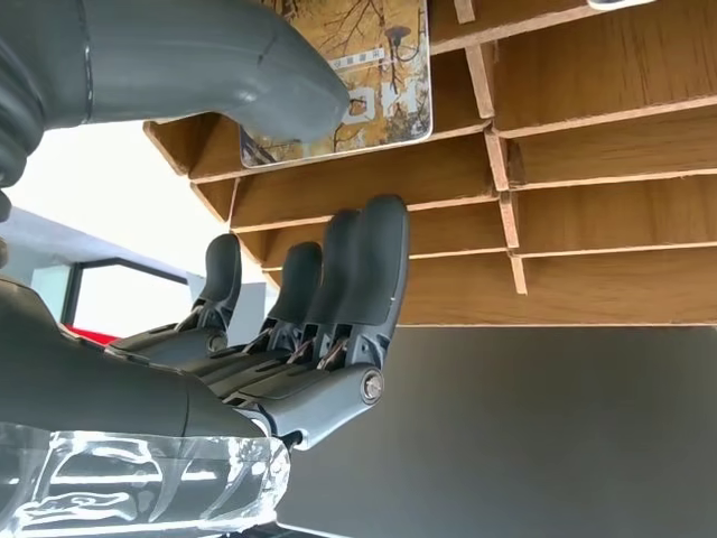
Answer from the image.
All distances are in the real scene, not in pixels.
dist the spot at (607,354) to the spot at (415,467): 4.4 inches
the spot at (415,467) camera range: 9.6 inches
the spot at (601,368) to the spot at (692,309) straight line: 3.2 inches
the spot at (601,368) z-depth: 9.5 inches
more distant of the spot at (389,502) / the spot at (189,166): The spot at (389,502)
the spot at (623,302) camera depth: 7.0 inches
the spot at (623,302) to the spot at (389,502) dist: 5.7 inches
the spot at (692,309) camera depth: 6.7 inches
